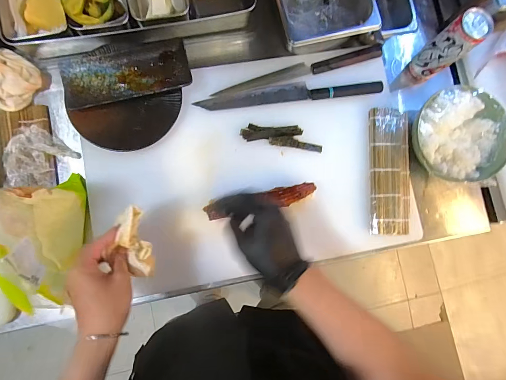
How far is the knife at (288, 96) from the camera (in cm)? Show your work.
Opposite edges: (193, 103), (383, 83)
Physical size parallel to the image plane ≈ 36.5 cm
Apparent size = √((383 - 193)² + (103 - 83)²) = 191 px
Focal length ≈ 300 px
Distance from the camera = focal length · physical size / apparent size = 300 · 36.5 / 191 = 57.3 cm
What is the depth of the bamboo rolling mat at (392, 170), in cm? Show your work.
Opposite edges: (387, 107), (390, 235)
Physical size parallel to the image plane ≈ 24.1 cm
Apparent size = √((390 - 387)² + (235 - 107)²) = 128 px
Distance from the camera = focal length · physical size / apparent size = 300 · 24.1 / 128 = 56.5 cm
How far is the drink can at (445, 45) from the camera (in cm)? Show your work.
Opposite edges: (409, 76), (489, 13)
Physical size parallel to the image plane ≈ 19.1 cm
Apparent size = √((489 - 409)² + (76 - 13)²) = 102 px
Distance from the camera = focal length · physical size / apparent size = 300 · 19.1 / 102 = 56.2 cm
